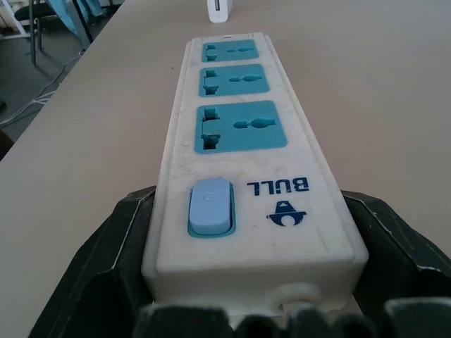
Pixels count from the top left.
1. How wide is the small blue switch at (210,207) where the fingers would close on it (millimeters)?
Around 11 millimeters.
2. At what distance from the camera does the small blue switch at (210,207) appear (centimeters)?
Around 7.4 centimeters.
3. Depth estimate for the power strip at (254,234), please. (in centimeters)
Around 7.2 centimeters.
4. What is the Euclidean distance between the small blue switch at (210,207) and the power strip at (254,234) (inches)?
Around 0.5 inches.
